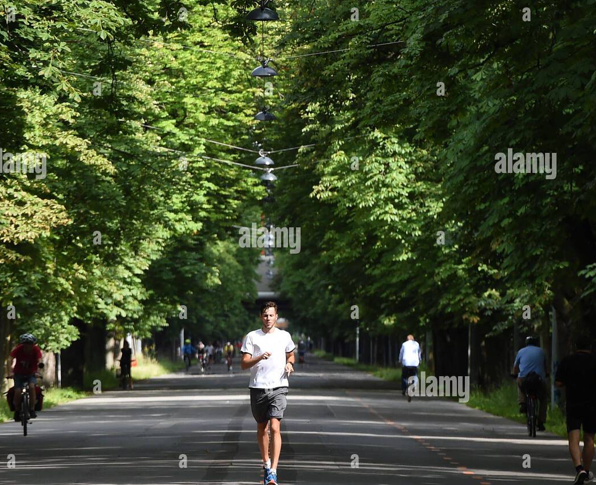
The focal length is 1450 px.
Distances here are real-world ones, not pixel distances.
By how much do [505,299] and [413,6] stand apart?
13.2 metres

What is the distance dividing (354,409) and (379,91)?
14020 mm

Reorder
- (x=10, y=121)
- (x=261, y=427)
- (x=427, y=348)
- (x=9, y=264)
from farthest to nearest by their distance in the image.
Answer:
1. (x=427, y=348)
2. (x=9, y=264)
3. (x=10, y=121)
4. (x=261, y=427)

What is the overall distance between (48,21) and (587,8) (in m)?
9.03

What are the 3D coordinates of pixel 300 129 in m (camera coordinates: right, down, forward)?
(0.07, -3.59, 46.01)

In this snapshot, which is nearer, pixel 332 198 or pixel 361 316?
pixel 332 198

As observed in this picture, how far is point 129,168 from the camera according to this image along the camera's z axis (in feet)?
121

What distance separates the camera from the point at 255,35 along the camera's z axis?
2140 cm

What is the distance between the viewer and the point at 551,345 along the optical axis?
35.6 meters

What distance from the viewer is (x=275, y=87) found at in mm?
51493

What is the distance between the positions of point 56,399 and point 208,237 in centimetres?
1300

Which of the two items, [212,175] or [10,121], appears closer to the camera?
[10,121]

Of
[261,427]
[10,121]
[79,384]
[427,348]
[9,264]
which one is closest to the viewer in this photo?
[261,427]

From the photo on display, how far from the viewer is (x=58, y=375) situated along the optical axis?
47.5 metres

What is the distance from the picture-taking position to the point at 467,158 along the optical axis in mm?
22359

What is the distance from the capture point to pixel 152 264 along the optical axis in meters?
49.7

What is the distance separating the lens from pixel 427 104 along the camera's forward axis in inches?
887

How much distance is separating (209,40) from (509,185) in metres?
28.6

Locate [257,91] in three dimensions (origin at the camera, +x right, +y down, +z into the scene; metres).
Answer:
(-1.42, -5.26, 50.57)

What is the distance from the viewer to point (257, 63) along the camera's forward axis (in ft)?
165

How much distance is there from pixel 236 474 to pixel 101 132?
20.2 m

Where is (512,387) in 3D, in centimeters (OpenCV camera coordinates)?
(564, 381, 3825)

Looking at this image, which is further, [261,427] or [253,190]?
[253,190]
